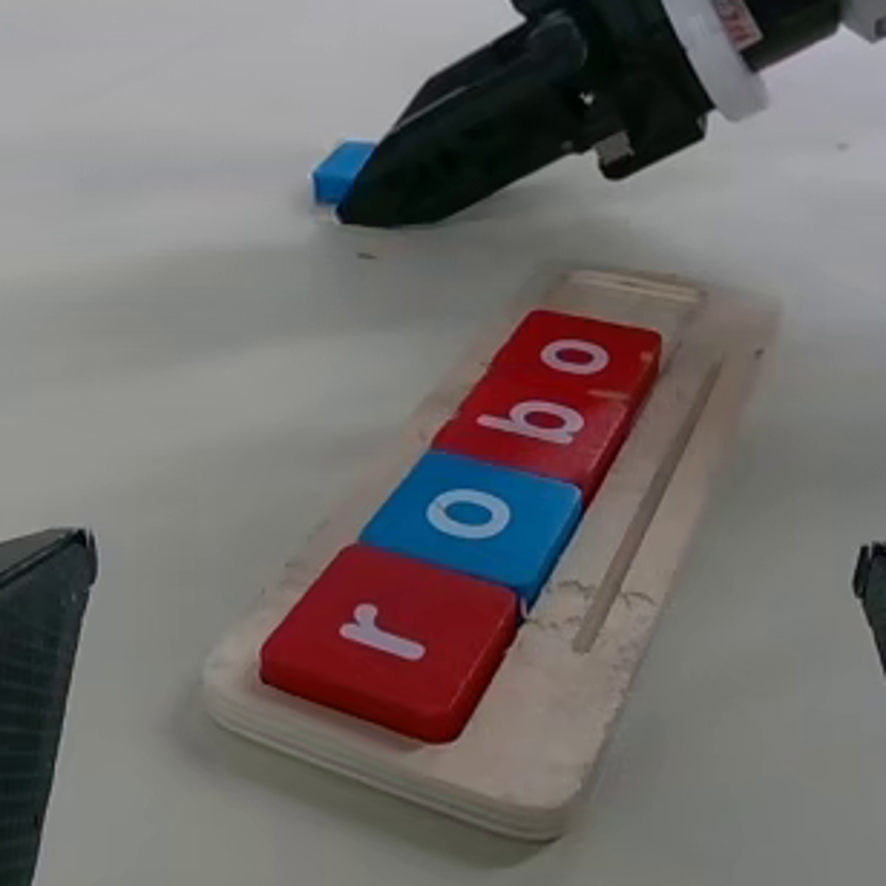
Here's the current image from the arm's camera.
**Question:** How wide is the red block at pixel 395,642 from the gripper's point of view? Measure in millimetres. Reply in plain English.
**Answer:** Just about 34 mm.

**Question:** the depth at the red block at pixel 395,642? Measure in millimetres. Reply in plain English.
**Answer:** Looks like 181 mm.

